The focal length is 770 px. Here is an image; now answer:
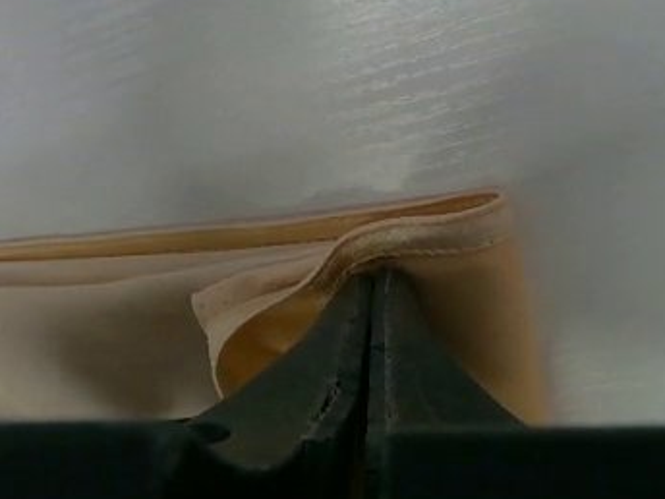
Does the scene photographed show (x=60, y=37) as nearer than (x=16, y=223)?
Yes

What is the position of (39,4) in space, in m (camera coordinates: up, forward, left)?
(0.049, 0.155, 0.058)

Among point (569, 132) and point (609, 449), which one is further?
point (569, 132)

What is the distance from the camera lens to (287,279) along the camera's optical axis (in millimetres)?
157

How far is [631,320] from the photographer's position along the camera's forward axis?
14.1cm

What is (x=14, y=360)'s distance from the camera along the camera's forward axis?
201mm

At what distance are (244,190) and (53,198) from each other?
4.8 centimetres

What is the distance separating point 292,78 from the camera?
0.143 m

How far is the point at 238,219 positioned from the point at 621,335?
80 millimetres

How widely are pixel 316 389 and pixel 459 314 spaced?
0.064 m

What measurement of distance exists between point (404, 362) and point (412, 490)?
65 mm

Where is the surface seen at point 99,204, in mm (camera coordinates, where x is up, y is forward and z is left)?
(10, 172, 51)

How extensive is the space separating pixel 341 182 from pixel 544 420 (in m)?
0.065

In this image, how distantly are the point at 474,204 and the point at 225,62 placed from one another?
5.4cm

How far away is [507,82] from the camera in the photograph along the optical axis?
0.129 metres

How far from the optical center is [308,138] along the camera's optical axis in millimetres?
147

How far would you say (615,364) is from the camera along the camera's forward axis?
146 millimetres

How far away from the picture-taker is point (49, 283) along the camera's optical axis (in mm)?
185

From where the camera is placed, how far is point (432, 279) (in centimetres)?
14.6

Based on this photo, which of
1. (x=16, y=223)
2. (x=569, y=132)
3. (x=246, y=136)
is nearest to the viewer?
(x=569, y=132)

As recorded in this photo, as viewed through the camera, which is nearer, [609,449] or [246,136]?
[609,449]

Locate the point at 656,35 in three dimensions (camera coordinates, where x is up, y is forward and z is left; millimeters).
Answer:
(34, 117, -52)

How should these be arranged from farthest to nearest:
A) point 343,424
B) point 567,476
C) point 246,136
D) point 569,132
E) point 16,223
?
point 16,223 > point 246,136 > point 569,132 > point 343,424 > point 567,476
